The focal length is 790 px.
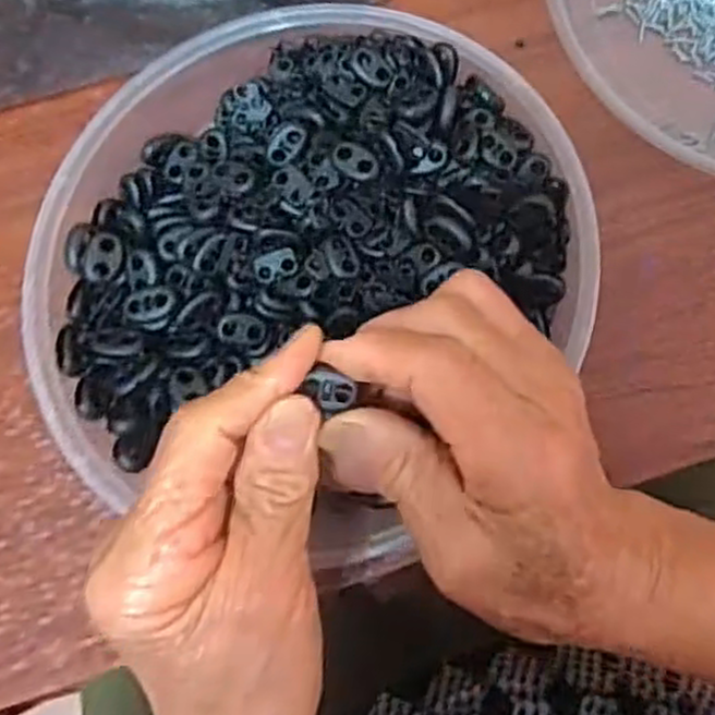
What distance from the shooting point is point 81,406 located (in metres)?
0.35

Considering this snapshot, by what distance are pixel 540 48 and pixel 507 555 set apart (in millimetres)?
245

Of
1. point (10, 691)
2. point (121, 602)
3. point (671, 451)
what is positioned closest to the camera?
point (121, 602)

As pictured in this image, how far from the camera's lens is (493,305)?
0.854ft

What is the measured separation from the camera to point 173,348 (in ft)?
1.17

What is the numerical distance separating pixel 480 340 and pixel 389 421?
3.8 cm

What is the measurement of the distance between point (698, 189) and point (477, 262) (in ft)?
0.39

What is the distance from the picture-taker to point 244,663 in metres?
0.25

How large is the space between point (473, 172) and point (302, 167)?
7.2 cm

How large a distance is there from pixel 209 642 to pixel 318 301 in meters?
0.14

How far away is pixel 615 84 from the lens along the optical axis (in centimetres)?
35.8

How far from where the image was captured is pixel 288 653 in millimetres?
250

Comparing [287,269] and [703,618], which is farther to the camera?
[287,269]

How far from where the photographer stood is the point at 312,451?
26.5 centimetres

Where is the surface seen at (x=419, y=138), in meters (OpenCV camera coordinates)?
(0.026, -0.091, 0.319)

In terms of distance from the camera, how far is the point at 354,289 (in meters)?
0.34

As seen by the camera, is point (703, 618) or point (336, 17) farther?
point (336, 17)

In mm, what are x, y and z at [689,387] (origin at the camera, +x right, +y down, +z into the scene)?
(145, 13, 334)

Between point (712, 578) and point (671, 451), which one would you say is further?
point (671, 451)

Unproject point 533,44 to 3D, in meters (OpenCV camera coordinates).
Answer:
(0.087, -0.156, 0.364)

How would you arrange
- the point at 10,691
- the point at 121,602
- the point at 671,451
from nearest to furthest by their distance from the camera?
the point at 121,602 < the point at 671,451 < the point at 10,691

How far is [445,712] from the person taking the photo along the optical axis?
0.38 metres

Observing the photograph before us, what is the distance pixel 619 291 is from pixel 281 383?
0.17 m
